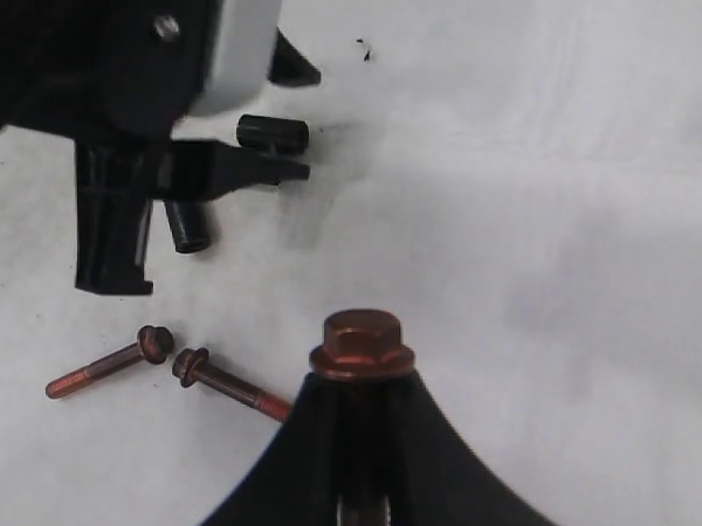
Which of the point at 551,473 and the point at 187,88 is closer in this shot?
the point at 187,88

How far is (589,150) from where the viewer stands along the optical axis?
259 mm

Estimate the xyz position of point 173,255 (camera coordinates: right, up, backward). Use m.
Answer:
(-0.094, 0.004, -0.306)

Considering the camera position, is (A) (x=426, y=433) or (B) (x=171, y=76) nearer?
(A) (x=426, y=433)

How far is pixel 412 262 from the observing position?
275mm

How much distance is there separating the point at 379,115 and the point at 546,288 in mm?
116

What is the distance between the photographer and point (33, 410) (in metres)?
0.314

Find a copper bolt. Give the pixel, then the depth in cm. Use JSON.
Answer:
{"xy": [362, 341], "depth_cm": 10.2}

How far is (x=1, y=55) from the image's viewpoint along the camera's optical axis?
13.3cm

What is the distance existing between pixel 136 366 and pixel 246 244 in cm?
8.5

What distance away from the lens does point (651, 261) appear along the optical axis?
248 millimetres

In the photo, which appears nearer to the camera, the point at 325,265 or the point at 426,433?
the point at 426,433

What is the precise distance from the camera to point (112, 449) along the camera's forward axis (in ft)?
0.984

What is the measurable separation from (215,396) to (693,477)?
0.213 m

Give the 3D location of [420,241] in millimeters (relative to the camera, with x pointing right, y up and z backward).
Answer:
(34, 10, -275)

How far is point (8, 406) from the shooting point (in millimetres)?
318

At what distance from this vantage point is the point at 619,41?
0.260 meters

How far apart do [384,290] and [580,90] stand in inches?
5.13
